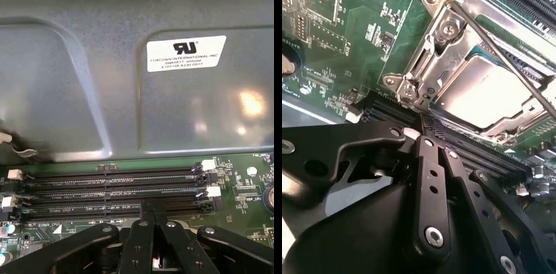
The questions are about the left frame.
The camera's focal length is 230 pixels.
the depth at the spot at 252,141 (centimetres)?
17.4 cm
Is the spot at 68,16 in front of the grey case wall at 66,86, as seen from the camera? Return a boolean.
True
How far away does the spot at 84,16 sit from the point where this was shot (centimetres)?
7.3 cm
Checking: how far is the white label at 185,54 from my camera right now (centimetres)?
9.1 cm
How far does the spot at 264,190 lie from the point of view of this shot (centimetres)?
17.6 cm
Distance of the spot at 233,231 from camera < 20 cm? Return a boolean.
True
